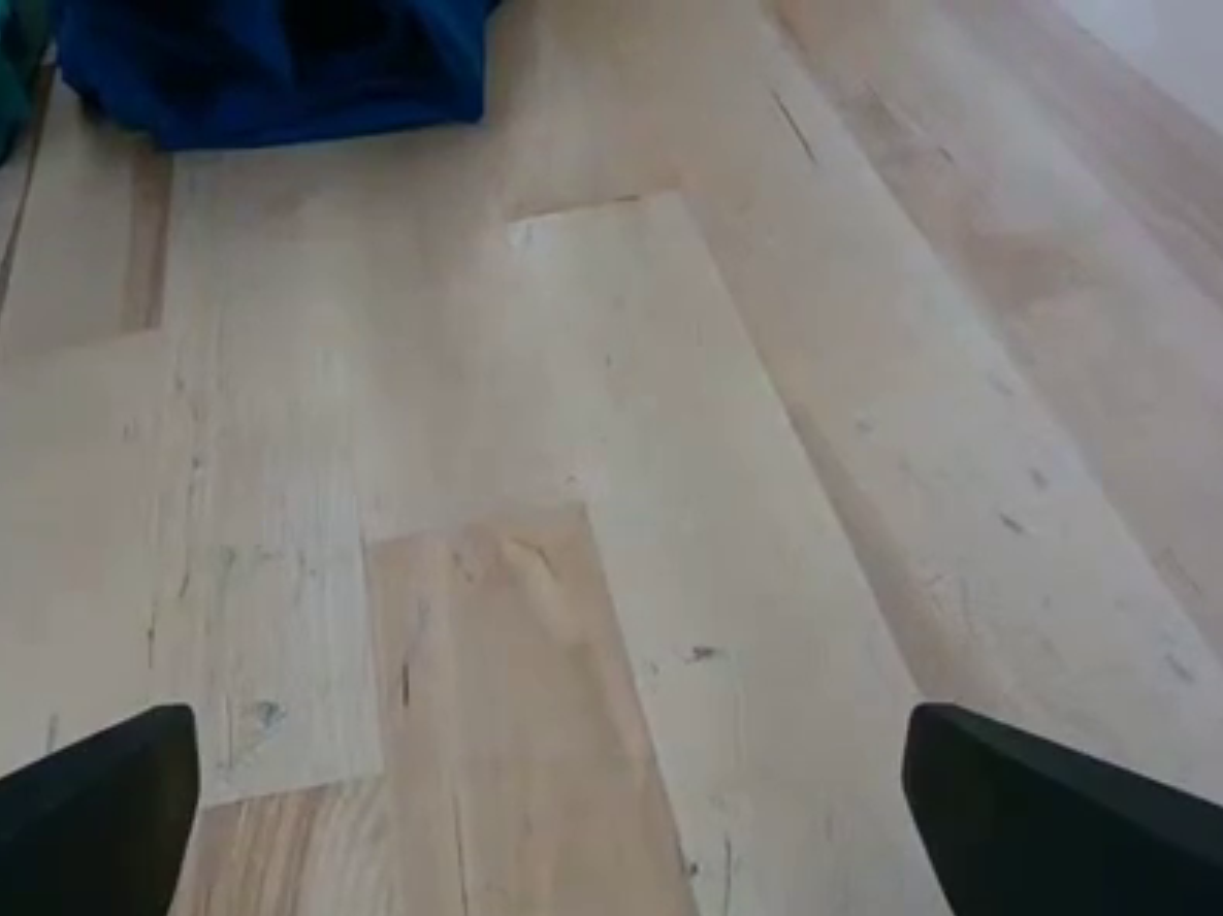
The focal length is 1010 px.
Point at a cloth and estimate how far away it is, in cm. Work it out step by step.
Pixel: (205, 72)
Endpoints: (63, 74), (484, 74)
Apparent size = 484 - 63 = 421 px
True size ≈ 12.1 cm
Distance from the camera = focal length × true size / apparent size = 1010 × 12.1 / 421 = 29.0 cm
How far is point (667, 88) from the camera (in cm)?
27.5
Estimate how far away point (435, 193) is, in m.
0.261
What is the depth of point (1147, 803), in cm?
8.0
